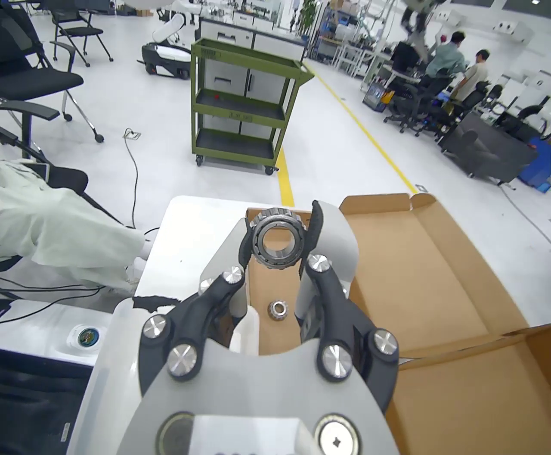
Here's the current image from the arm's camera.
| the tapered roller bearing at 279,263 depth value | 12.5 cm |
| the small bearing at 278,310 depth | 39.4 cm |
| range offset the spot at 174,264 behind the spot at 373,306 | 6.5 cm |
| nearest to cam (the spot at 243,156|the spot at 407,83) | The spot at 243,156 |
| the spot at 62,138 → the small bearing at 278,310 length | 201.6 cm |
